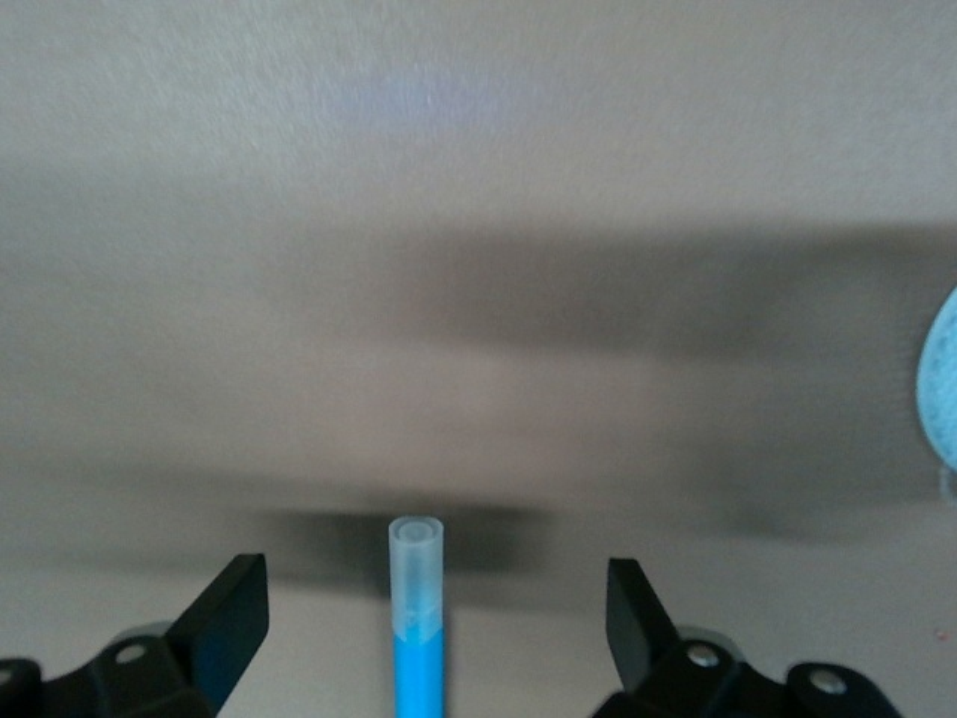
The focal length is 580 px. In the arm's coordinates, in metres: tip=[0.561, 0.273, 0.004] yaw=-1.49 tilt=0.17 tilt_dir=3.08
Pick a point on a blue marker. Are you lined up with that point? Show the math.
Blue marker: at (416, 636)
Spot straight below the gripper: (445, 561)
Gap right in the picture ≈ -0.009 m
Gap up in the picture ≈ -0.022 m
Picture right, in the arm's axes = (cos(yaw), sin(yaw)) = (cos(-1.49), sin(-1.49)) = (0.081, -0.997)
Picture up, in the arm's axes = (-sin(yaw), cos(yaw)) = (0.997, 0.081)
Move = gap right × picture right + gap up × picture up = -0.009 × (0.081, -0.997) + (-0.022) × (0.997, 0.081) = (-0.023, 0.007) m
Target = tip + move = (0.561, 0.273) + (-0.023, 0.007) = (0.538, 0.280) m
Distance to move = √((-0.023)² + 0.007²) = 0.024 m
Lined up (within 0.02 m)? 0.024 ≥ 0.02, so no
